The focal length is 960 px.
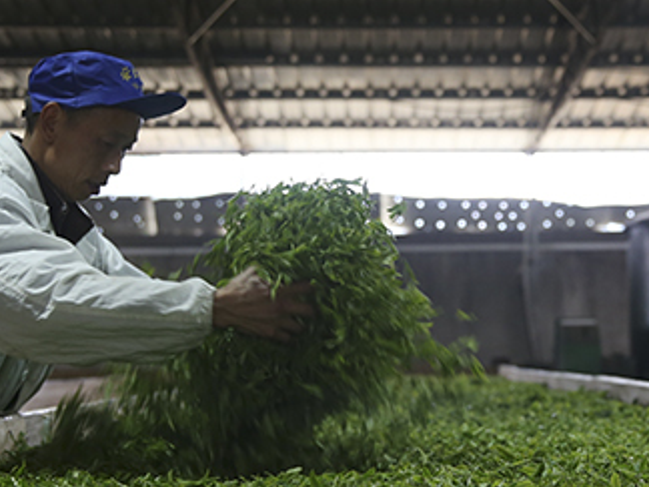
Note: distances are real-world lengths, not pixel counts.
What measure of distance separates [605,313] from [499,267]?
1667 millimetres

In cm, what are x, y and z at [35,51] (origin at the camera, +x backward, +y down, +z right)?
(-1212, -226, -343)

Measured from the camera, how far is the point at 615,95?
12.6 m

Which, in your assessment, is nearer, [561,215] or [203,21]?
[203,21]

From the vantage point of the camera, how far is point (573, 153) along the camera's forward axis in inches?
567

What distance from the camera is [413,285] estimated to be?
2751 mm

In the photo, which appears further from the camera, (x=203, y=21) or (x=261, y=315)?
(x=203, y=21)

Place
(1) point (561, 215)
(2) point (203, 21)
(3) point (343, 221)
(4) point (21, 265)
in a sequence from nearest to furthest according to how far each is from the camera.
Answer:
(4) point (21, 265) < (3) point (343, 221) < (2) point (203, 21) < (1) point (561, 215)

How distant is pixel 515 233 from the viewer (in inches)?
531

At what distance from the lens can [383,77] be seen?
12.7m

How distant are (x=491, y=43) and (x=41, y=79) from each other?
32.6ft

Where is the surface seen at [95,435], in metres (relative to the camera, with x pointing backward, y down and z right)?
(-2.63, 0.53, -0.62)

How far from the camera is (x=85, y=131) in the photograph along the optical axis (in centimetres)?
264

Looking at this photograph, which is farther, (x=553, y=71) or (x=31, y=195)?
(x=553, y=71)

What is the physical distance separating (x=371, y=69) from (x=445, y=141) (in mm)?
2213

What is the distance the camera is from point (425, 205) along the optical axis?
1402 centimetres

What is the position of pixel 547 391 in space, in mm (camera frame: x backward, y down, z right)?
(-5178, 820, 1241)

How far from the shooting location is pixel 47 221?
2.60 m

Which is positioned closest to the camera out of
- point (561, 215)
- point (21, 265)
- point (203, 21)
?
point (21, 265)

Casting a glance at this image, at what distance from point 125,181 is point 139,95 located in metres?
13.1

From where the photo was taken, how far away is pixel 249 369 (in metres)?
2.54

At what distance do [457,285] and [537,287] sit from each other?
1.14m

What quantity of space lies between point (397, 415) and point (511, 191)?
12.2m
